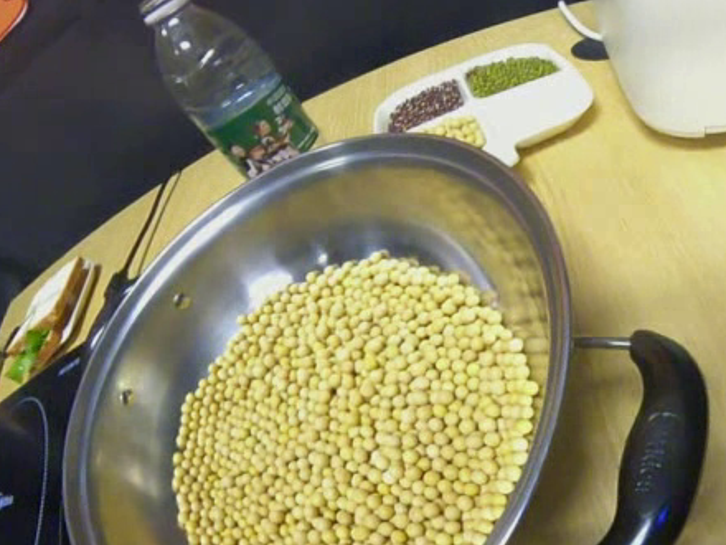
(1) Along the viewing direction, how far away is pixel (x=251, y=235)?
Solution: 292 millimeters
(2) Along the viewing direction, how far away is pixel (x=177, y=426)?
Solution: 275 millimeters
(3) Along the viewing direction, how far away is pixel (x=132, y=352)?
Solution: 284 millimeters
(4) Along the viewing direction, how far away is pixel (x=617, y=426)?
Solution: 165 millimeters
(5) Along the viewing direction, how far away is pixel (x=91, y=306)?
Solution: 523 millimeters
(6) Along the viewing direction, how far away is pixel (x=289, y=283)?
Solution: 291 millimeters
